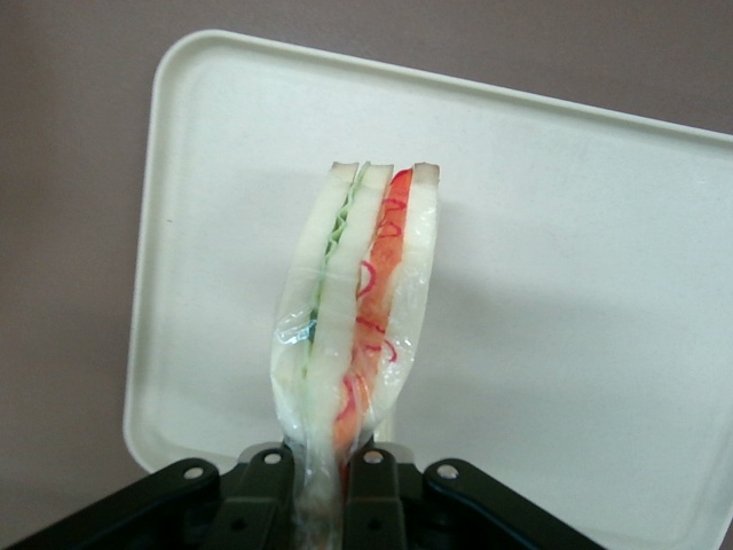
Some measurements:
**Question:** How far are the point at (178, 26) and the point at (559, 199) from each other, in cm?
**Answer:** 23

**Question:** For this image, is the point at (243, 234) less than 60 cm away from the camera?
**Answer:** yes

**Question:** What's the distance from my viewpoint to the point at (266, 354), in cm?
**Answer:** 27

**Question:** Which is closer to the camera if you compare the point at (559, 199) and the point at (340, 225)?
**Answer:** point at (340, 225)

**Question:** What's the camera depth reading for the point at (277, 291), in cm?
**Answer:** 26

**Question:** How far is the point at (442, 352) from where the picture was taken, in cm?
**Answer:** 27

